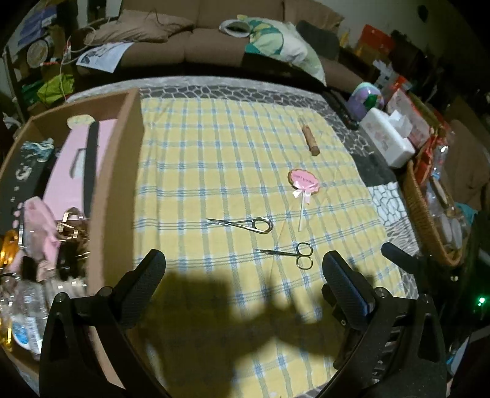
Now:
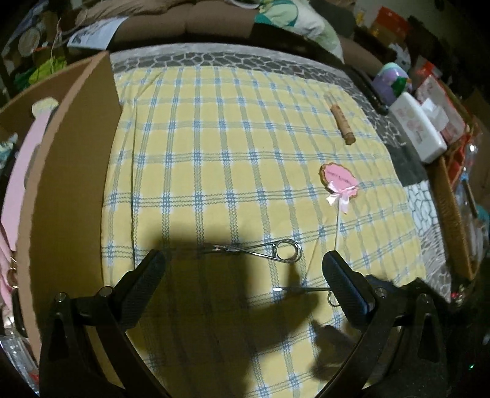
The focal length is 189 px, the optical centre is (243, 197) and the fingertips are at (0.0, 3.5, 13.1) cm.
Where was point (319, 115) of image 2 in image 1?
[291, 135]
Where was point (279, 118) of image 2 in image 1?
[258, 139]
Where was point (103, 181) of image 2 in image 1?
[134, 179]
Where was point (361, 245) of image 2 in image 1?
[322, 227]
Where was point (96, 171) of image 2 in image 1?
[130, 172]
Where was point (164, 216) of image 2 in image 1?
[180, 202]
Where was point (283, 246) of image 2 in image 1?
[260, 222]
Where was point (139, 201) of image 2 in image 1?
[162, 193]
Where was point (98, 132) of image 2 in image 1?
[134, 145]
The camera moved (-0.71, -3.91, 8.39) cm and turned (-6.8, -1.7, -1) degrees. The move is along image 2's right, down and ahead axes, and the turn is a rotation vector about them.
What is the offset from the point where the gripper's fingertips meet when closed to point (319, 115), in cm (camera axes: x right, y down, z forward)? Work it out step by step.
Same point in image 1: (291, 135)
Lens distortion: too large to triangulate
Depth by eye: about 25.8 cm
Right of the camera: about 11.8 cm
Down from the camera: about -12.6 cm
Offset = (right, down, depth) - fingertips = (11.8, -12.6, 25.8) - (0.0, 3.5, 13.1) = (11.8, -16.1, 12.7) cm
Between the fingers? no
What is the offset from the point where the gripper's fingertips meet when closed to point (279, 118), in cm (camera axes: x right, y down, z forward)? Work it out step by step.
Same point in image 1: (258, 139)
Lens distortion: too large to triangulate
Depth by eye: about 23.2 cm
Right of the camera: about 4.7 cm
Down from the camera: about -10.3 cm
Offset = (right, down, depth) - fingertips = (4.7, -10.3, 23.2) - (0.0, 3.5, 13.1) = (4.7, -13.8, 10.1) cm
Between the fingers? no
